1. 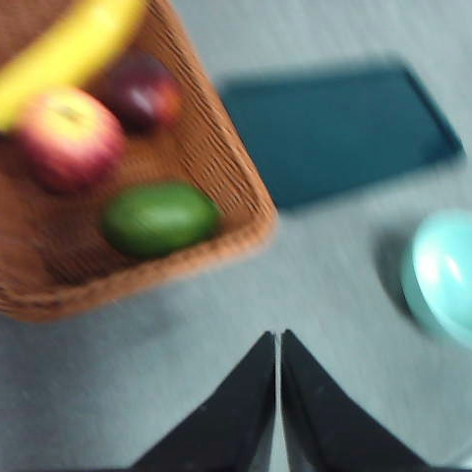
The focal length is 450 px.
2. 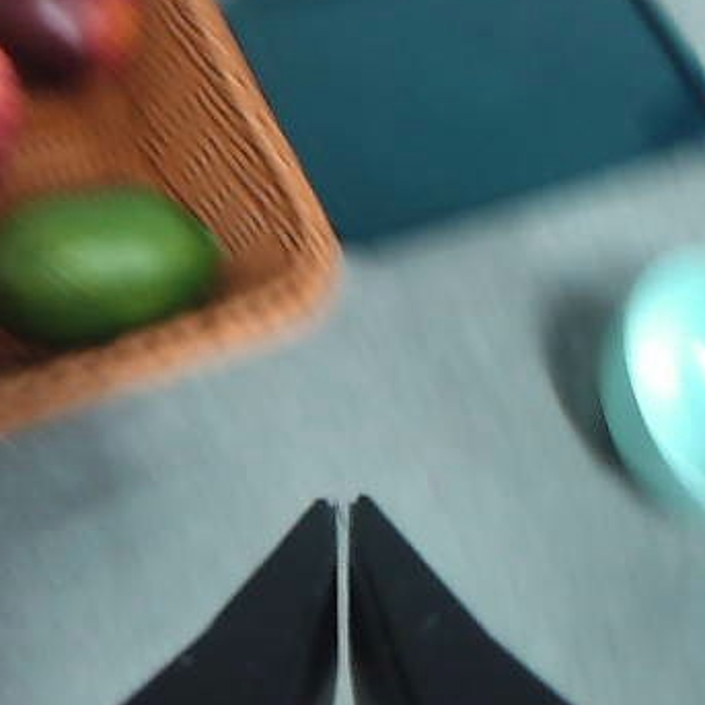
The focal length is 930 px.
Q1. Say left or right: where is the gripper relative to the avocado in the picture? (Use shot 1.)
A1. right

